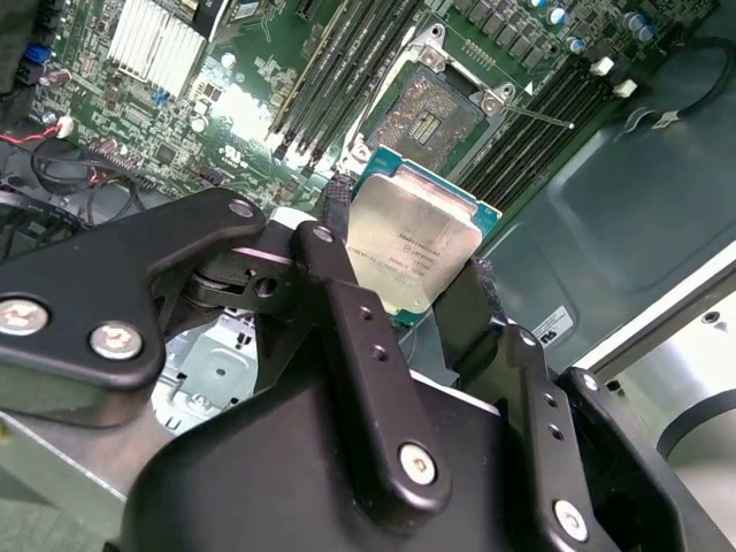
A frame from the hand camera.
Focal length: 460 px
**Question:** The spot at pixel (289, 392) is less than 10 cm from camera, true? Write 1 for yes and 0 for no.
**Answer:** 1

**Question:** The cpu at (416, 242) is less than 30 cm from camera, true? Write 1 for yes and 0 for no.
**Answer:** 1

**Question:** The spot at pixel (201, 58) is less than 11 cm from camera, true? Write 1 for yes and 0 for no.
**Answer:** 0

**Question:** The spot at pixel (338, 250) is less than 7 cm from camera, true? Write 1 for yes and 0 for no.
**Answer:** 0

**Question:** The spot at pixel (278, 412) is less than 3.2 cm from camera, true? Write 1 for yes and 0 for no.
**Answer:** 0

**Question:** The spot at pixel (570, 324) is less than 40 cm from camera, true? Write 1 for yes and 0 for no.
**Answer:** 1

